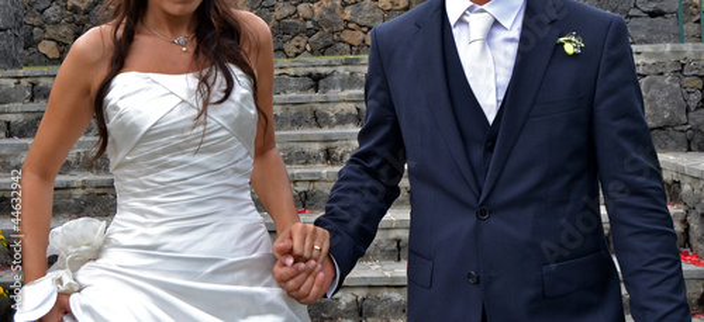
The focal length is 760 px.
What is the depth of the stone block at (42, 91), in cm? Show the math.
Endpoints: (45, 77), (45, 101)
True span ≈ 16.4 cm
Span in the image = 101 - 77 = 24 px
Distance = focal length × true span / span in the image = 760 × 16.4 / 24 = 519.3 cm
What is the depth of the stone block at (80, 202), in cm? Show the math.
Endpoints: (53, 203), (116, 201)
True span ≈ 33.7 cm
Span in the image = √((116 - 53)² + (203 - 201)²) = 63 px
Distance = focal length × true span / span in the image = 760 × 33.7 / 63 = 406.5 cm
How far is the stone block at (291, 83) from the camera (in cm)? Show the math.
Endpoints: (273, 85), (314, 83)
True span ≈ 30.6 cm
Span in the image = √((314 - 273)² + (85 - 83)²) = 41 px
Distance = focal length × true span / span in the image = 760 × 30.6 / 41 = 567.2 cm
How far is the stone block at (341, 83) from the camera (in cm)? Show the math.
Endpoints: (318, 82), (364, 79)
True span ≈ 34.5 cm
Span in the image = √((364 - 318)² + (82 - 79)²) = 46 px
Distance = focal length × true span / span in the image = 760 × 34.5 / 46 = 570.0 cm
